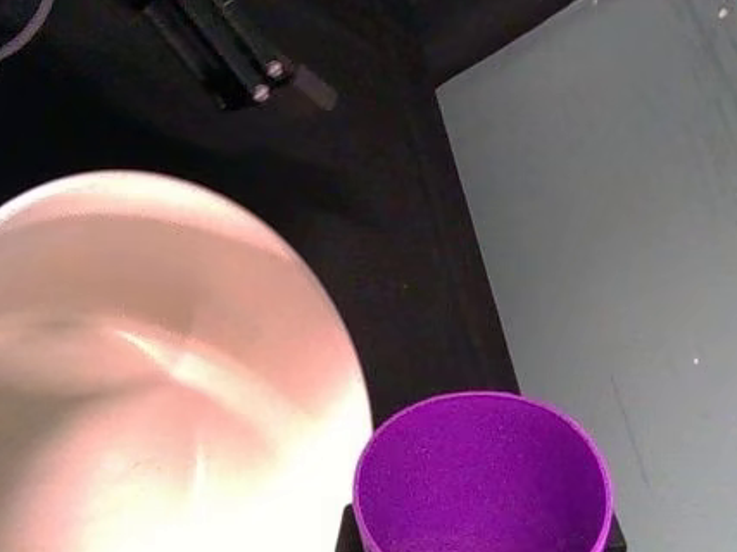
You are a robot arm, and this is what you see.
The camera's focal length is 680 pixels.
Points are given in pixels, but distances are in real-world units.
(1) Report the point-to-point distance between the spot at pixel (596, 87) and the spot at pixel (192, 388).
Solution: 24.8 in
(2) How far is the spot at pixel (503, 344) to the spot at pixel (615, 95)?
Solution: 15.8 in
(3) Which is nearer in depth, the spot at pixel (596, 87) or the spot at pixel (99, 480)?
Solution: The spot at pixel (99, 480)
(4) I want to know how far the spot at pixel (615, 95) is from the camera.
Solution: 28.6 in
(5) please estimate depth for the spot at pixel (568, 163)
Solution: 29.9 in
